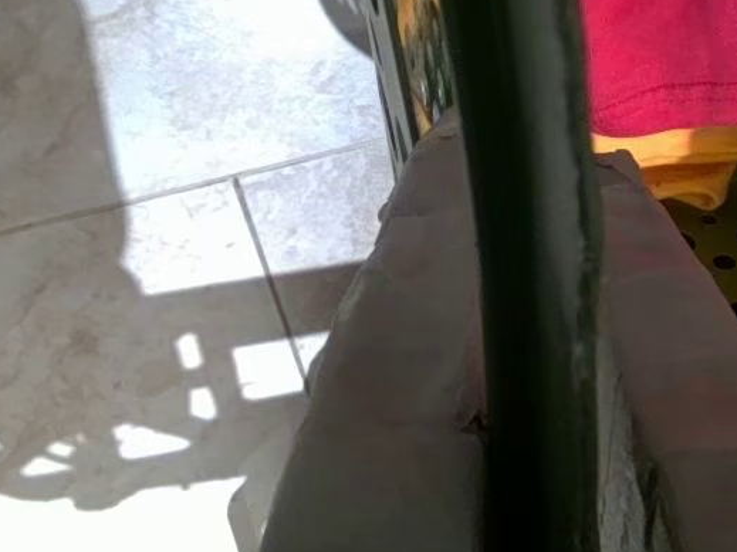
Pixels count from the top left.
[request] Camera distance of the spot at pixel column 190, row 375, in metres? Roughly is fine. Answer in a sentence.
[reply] The distance from the camera to the spot at pixel column 190, row 375 is 0.60 metres.
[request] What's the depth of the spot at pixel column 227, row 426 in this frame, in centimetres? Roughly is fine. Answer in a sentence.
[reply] The spot at pixel column 227, row 426 appears at a camera distance of 62 centimetres.
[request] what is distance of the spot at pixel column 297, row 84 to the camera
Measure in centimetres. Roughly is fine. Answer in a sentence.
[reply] Measured from the camera, the spot at pixel column 297, row 84 is 50 centimetres away.
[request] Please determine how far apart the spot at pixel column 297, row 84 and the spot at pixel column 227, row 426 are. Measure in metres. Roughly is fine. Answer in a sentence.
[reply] Measured point to point, the spot at pixel column 297, row 84 and the spot at pixel column 227, row 426 are 0.24 metres apart.
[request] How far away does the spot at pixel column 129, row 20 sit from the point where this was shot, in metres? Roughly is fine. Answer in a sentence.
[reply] In this image, the depth of the spot at pixel column 129, row 20 is roughly 0.47 metres.
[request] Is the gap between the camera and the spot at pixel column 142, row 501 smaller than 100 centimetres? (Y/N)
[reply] Y
